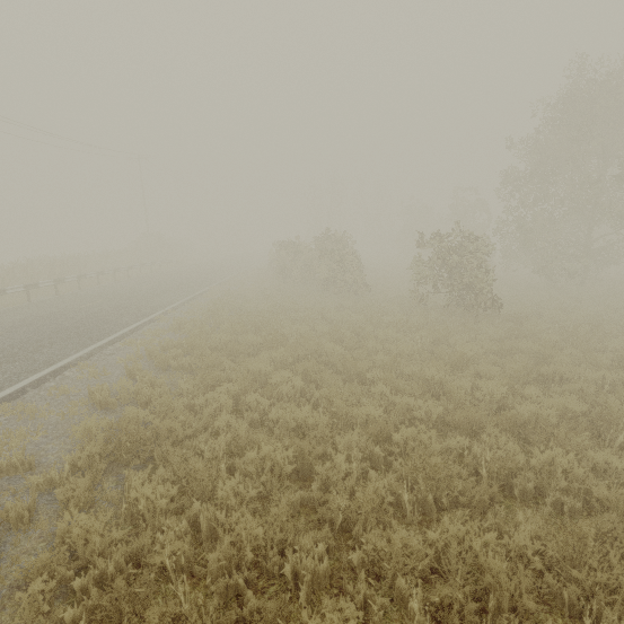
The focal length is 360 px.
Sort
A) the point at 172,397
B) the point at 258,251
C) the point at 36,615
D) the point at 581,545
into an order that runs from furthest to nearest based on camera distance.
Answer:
the point at 258,251 → the point at 172,397 → the point at 581,545 → the point at 36,615

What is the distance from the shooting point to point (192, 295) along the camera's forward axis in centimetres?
1916

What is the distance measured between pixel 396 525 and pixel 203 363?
5841 mm

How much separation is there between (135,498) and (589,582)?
491cm

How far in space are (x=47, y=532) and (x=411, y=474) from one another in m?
4.52

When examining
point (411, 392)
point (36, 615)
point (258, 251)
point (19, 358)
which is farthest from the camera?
point (258, 251)

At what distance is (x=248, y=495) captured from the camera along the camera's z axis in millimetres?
4440

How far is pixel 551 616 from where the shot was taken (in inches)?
139

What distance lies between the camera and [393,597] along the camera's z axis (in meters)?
3.63

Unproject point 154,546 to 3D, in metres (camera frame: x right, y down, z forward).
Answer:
(-1.75, 2.59, 3.84)

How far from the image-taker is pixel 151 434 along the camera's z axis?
574cm

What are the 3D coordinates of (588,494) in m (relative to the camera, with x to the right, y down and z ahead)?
(3.67, 2.44, 4.95)

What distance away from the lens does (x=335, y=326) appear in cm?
1241

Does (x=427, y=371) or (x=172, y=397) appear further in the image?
(x=427, y=371)

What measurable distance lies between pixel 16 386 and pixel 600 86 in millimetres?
25854

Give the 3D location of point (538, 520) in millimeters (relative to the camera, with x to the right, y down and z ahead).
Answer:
(2433, 2256, 3974)

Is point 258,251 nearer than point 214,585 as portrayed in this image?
No

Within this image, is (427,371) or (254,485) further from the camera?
(427,371)

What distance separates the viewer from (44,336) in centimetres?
1086

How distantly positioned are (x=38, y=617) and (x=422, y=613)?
3.48m

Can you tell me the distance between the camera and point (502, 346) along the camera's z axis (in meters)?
10.6

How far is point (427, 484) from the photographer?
482 centimetres
